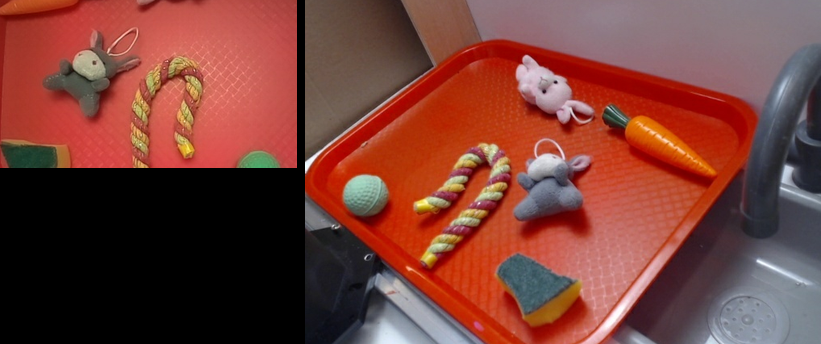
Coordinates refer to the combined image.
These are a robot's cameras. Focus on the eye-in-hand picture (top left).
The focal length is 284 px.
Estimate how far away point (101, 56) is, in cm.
26.8
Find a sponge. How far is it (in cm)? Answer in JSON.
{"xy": [33, 160], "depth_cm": 26.3}
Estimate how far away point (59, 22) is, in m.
0.304
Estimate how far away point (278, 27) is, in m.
0.295
